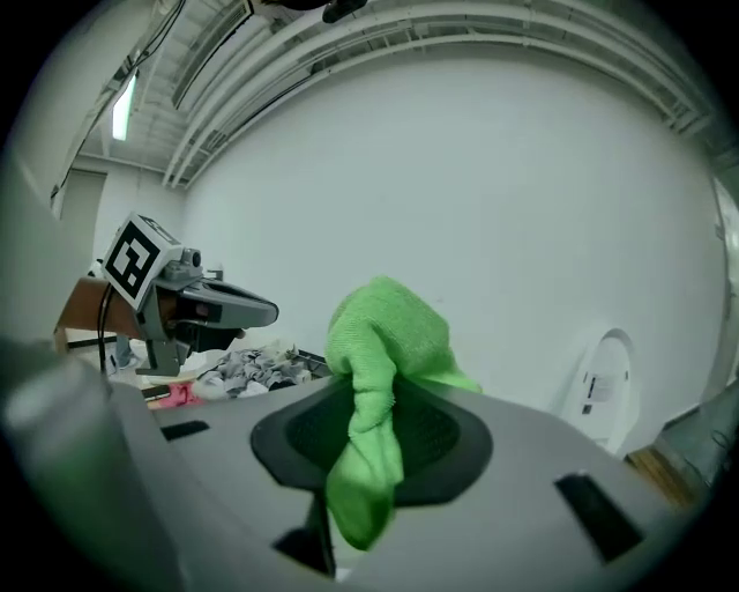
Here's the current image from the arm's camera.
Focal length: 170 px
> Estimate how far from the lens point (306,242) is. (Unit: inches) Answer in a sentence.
I'd estimate 32.9 inches.
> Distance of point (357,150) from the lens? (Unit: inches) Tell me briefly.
About 27.8 inches from the camera.
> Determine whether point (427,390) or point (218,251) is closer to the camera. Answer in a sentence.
Point (427,390) is closer to the camera.
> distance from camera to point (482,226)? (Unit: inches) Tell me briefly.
Maybe 20.8 inches.
